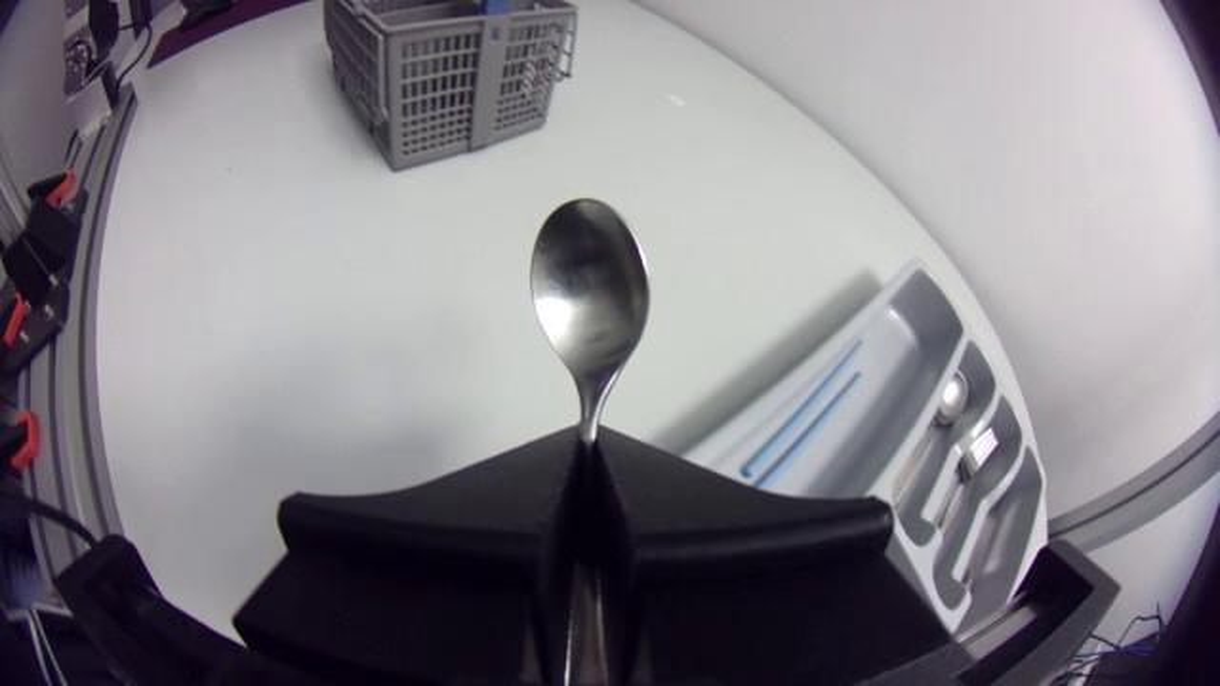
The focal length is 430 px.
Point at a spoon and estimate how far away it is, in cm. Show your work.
Pixel: (586, 269)
Endpoints: (575, 200), (608, 394)
Size in pixels = sqrt((608 - 575)**2 + (394 - 200)**2) = 197 px
Actual size ~ 4.5 cm
Distance = focal length * actual size / size in pixels = 430 * 4.5 / 197 = 9.8 cm
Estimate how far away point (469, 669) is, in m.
0.029
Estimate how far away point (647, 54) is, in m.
0.524
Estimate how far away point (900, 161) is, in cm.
50.1
